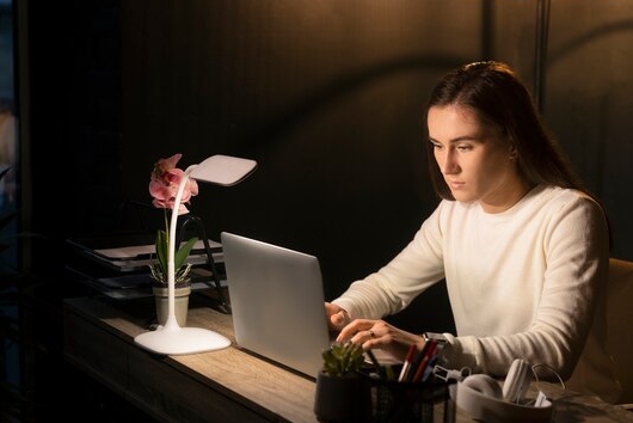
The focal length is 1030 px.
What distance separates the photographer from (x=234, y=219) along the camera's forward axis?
3.13m

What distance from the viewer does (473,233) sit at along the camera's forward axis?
2.44 meters

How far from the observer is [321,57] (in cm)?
325

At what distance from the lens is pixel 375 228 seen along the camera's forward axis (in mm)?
3422

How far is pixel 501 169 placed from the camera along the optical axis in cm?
226

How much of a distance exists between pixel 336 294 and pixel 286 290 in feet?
4.79

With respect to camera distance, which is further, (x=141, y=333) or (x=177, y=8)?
(x=177, y=8)

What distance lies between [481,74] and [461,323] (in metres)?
0.63

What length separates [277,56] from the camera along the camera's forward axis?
3.16 meters

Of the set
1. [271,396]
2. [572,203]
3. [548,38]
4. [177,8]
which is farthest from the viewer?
[548,38]

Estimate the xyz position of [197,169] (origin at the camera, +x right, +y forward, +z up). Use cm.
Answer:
(-26, 225, 9)

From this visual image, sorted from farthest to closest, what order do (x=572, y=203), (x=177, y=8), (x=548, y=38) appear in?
(x=548, y=38), (x=177, y=8), (x=572, y=203)

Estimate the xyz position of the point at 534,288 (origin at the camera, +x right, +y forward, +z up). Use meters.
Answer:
(0.48, 2.30, -0.17)

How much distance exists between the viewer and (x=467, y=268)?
8.03ft

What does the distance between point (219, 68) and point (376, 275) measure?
884 mm

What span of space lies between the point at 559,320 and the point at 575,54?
1.69 meters

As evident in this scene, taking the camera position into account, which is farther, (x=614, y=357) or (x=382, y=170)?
(x=382, y=170)

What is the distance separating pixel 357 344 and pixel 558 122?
6.58 ft

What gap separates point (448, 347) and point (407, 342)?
9 centimetres

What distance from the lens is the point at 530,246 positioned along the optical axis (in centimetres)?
228

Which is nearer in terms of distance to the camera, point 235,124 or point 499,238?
point 499,238

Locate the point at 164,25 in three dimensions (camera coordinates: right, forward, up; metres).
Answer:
(-0.44, 2.96, 0.54)

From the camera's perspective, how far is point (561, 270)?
6.92ft
